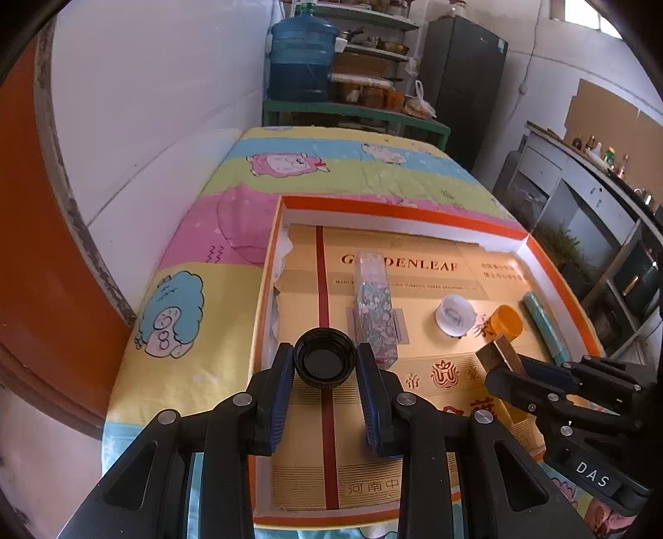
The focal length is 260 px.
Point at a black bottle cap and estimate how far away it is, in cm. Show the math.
Location: (325, 354)
Edges: (325, 327), (325, 388)
Size in pixels = 388 - 327 = 61 px
True size ≈ 3.0 cm
Distance = focal length × true size / size in pixels = 260 × 3.0 / 61 = 12.8 cm
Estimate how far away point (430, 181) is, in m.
0.375
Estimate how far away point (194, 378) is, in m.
0.129
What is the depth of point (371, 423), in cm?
7.4
